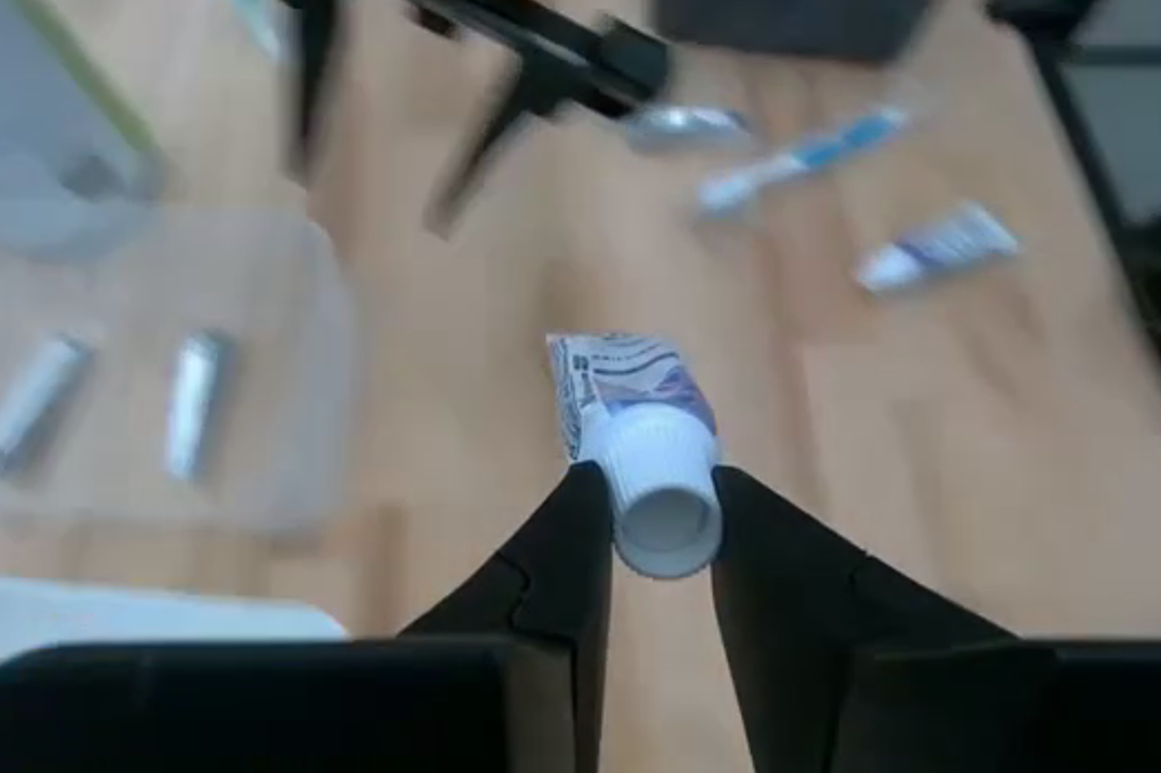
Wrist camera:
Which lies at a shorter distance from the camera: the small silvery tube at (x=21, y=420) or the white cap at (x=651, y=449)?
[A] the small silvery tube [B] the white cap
B
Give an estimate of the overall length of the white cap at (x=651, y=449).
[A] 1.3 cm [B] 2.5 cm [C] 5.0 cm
B
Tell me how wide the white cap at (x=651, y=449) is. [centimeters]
1.3 cm
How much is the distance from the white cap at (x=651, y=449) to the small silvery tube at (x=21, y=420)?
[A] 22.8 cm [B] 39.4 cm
B
